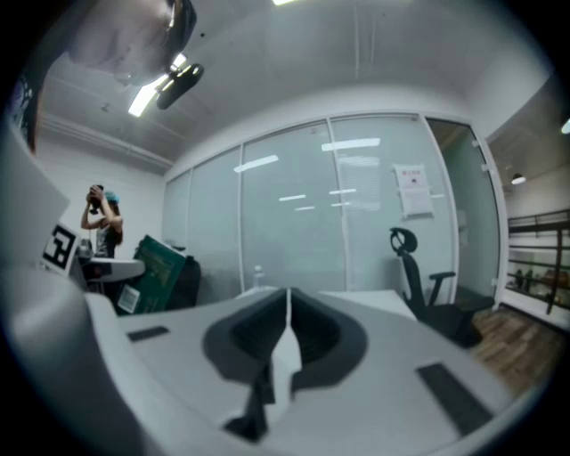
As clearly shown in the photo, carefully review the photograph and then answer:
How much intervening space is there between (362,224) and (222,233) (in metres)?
1.533

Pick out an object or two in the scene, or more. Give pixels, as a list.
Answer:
- person (101,223)
- green tissue pack (158,267)

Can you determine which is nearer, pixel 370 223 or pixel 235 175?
pixel 370 223

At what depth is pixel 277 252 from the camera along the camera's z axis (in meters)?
1.291

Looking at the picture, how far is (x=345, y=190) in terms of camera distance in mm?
1119

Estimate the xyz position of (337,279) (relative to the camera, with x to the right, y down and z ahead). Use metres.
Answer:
(0.426, 0.474, 1.084)

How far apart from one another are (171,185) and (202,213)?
57.05 inches

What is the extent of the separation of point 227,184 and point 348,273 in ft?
5.542

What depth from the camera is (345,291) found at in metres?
1.047

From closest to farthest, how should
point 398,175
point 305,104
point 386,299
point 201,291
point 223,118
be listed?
point 386,299 → point 398,175 → point 305,104 → point 201,291 → point 223,118

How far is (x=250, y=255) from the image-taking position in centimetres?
139.5

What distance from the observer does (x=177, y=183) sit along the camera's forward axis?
2091mm

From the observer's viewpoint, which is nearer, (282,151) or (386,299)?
(386,299)

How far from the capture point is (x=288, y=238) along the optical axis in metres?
1.266

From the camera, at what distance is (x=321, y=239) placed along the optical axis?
1.158 m

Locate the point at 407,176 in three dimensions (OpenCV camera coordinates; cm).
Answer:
(106.6, -43.2, 92.4)

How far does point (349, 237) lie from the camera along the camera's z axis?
1.080 m

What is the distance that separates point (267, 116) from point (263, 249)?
173.0 centimetres
